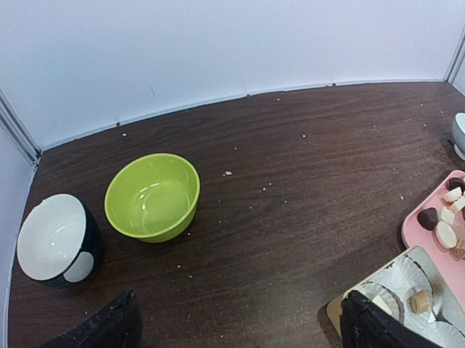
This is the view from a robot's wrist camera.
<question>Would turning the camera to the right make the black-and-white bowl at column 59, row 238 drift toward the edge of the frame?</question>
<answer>yes</answer>
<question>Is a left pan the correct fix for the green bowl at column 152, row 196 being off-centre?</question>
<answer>yes</answer>
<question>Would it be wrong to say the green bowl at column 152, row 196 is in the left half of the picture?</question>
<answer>no</answer>
